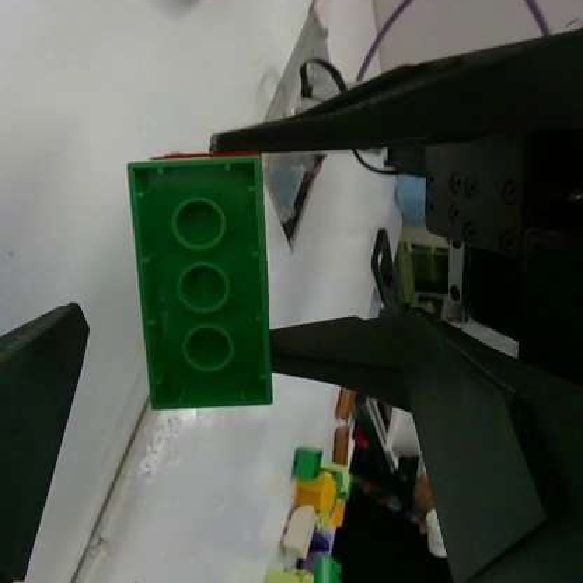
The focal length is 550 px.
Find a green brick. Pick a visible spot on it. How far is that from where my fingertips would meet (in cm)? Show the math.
Where the fingertips would meet: pixel (238, 318), depth ≈ 14.9 cm
Green brick: pixel (196, 208), depth ≈ 13.4 cm
Forward = object depth − fingertip depth = 13.4 − 14.9 = -1.5 cm
Right of the fingertips ≈ -0.9 cm
Down from the fingertips ≈ -2.9 cm
Distance = √(forward² + right² + down²) = √((-1.5)² + (-0.9)² + (-2.9)²) = 3.4 cm
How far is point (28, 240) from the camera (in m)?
0.24
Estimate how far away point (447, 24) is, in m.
0.73
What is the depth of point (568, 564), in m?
0.07
